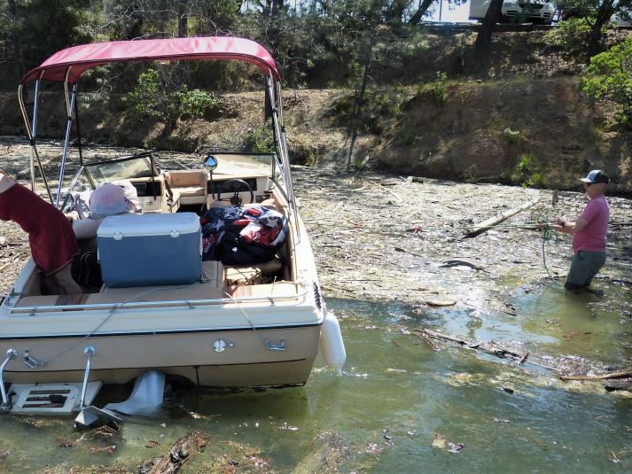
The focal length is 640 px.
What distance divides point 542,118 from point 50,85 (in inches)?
743

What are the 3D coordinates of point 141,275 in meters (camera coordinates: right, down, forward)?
(-1.21, 0.26, 4.39)

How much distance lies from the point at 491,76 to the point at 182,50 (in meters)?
16.2

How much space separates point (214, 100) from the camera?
19.8 meters

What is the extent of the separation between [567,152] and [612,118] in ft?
4.73

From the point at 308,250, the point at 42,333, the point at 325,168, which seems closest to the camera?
the point at 42,333

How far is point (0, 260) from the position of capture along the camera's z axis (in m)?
7.79

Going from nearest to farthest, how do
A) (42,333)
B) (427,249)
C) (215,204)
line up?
(42,333)
(215,204)
(427,249)

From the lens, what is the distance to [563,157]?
14.4 meters

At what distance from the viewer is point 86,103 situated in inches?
786

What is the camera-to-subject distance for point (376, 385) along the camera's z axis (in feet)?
16.8

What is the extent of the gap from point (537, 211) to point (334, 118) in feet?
26.5

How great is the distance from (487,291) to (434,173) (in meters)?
8.25

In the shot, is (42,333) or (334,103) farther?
(334,103)

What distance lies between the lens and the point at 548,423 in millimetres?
4596

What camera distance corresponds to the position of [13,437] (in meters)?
4.06

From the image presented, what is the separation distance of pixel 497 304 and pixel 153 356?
13.6 feet

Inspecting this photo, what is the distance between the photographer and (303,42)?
19124mm

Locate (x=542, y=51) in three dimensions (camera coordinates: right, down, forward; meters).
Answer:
(6.96, -5.70, 20.31)

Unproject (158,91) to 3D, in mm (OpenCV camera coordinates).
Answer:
(-4895, -4512, 19729)

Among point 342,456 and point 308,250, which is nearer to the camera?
point 342,456

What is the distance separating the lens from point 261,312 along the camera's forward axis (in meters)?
4.22

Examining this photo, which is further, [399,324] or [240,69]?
[240,69]
